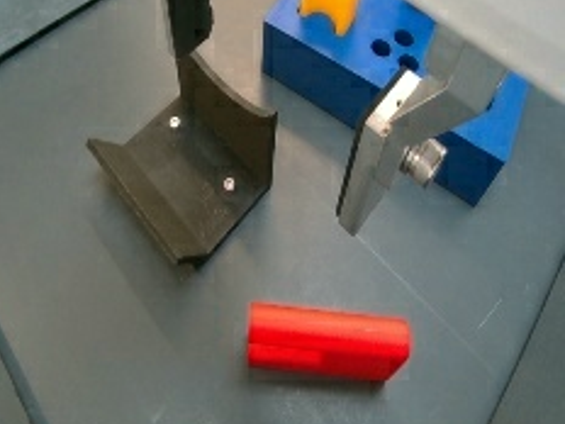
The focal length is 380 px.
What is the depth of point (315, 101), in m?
0.39
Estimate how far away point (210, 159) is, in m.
0.35
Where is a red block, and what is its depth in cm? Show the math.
Location: (359, 347)
Endpoints: (249, 334), (407, 351)
Span in the image = √((407 − 249)² + (351 − 334)²) = 159 px
Actual span ≈ 9.8 cm
Depth = focal length × actual span / span in the image = 380 × 9.8 / 159 = 23.4 cm
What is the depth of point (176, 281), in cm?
30.4
